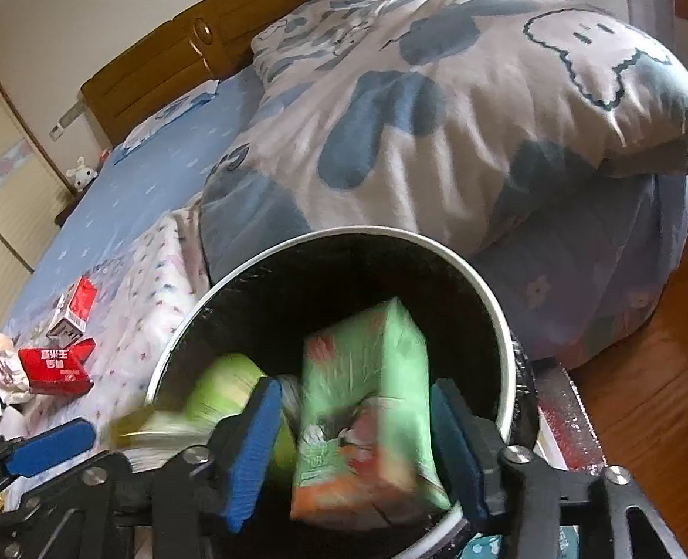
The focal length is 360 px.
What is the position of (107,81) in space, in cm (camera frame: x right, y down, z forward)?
(-148.5, -125.3, 165.0)

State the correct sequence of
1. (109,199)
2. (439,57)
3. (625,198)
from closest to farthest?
(439,57), (625,198), (109,199)

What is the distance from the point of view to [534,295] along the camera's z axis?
37.6cm

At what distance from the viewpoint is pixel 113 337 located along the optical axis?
289mm

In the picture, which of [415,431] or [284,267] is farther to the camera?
[284,267]

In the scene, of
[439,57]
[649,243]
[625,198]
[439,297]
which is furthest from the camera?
[649,243]

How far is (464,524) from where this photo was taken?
0.098 metres

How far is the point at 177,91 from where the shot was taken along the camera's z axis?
182.3 centimetres

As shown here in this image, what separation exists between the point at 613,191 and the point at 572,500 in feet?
1.303

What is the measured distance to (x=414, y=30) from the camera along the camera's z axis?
1.252 feet

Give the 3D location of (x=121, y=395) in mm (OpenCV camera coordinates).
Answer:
(-168, 86, 226)

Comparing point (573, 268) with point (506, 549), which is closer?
point (506, 549)

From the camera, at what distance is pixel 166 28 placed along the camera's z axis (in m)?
1.563

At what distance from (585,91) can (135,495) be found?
1.169 feet

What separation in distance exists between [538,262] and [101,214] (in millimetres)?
1235

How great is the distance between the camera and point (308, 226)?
0.269 meters

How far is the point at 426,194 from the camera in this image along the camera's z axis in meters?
0.258

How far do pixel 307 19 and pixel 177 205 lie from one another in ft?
4.545

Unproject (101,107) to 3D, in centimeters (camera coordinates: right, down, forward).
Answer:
(-155.4, -111.5, 174.3)

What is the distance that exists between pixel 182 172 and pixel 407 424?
914mm

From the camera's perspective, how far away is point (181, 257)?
1.144 feet

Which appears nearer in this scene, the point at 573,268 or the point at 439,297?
the point at 439,297

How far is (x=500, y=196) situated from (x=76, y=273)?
93.8cm
